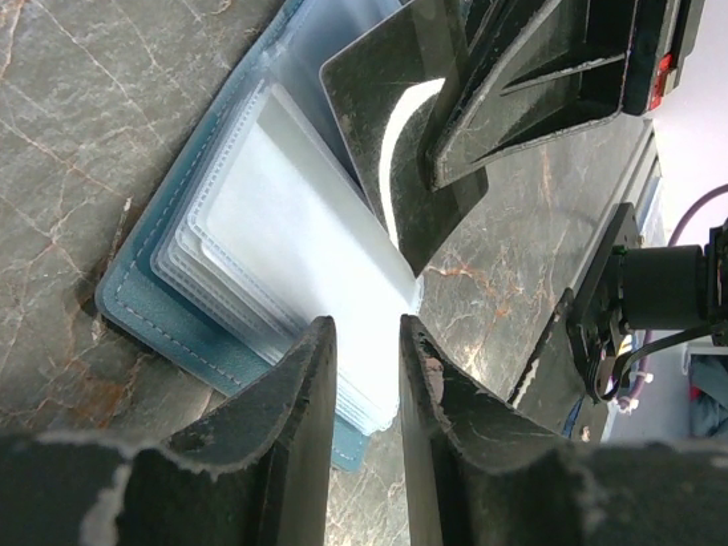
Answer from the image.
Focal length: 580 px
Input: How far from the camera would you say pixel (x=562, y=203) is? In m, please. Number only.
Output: 0.373
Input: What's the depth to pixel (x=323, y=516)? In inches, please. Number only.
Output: 4.6
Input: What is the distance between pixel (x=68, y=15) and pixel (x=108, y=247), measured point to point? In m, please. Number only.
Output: 0.050
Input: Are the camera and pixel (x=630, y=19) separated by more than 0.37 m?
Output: no
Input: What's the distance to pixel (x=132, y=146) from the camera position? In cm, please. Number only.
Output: 13.2
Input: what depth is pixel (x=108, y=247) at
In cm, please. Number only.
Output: 12.6
